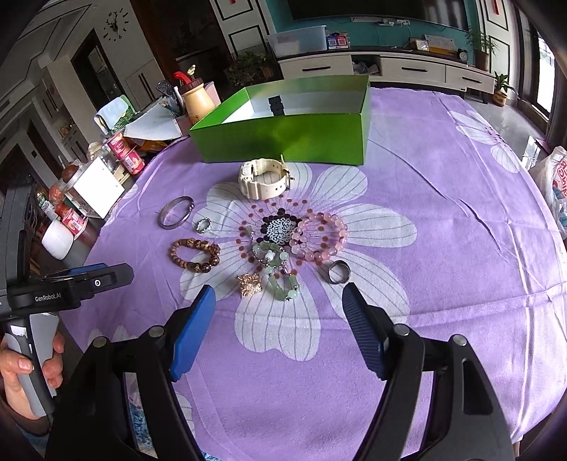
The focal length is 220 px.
Q: distance between the surface at (430, 124) and the surface at (205, 220)? Use mm. Leave out the unit. 408
Quick one: depth of the surface at (446, 134)? Use mm. Leave out the unit. 263
how far is the surface at (166, 303) from the surface at (288, 54) in real life
Use mm. Leave out the unit. 1946
How far is the surface at (338, 93) located from the surface at (192, 273)? Use mm. Leave out the unit. 405
Quick one: depth of the surface at (192, 273)? Use mm. Leave out the unit. 227
So how far away from us is the surface at (205, 220) in this picture? Use mm. Leave out the unit. 272
Please report the distance between the lens and the surface at (166, 303). Use mm. Leave out the unit. 210
